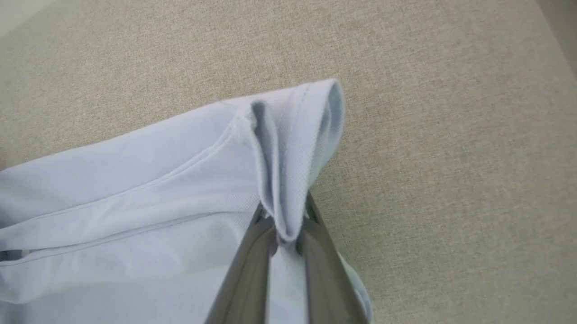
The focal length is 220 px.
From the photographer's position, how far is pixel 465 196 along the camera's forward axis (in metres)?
0.138

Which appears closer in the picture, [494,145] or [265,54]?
[494,145]

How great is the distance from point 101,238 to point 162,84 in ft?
0.440

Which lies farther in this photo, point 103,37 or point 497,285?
point 103,37

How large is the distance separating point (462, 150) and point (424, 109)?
3.5 centimetres

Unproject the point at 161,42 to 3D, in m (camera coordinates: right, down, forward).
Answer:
(-0.116, -0.109, 0.200)

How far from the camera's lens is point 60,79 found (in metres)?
0.227

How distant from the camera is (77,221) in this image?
0.581 ft

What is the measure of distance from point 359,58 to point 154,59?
0.178 meters

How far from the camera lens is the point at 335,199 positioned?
152 millimetres

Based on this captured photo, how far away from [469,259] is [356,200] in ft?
0.250

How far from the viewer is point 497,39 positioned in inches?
5.68

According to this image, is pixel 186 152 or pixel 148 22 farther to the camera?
pixel 148 22

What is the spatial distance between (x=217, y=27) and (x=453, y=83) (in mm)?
189

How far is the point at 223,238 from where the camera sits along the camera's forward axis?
0.464 ft

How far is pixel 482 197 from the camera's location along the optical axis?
136 millimetres

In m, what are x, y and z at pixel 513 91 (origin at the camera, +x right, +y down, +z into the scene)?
(0.148, -0.046, 0.138)

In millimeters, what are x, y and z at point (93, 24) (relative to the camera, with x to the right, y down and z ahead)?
(-215, -153, 234)

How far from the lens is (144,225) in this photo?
0.162m

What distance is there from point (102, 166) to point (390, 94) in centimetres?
22.7

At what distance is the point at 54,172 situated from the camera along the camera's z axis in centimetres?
18.5
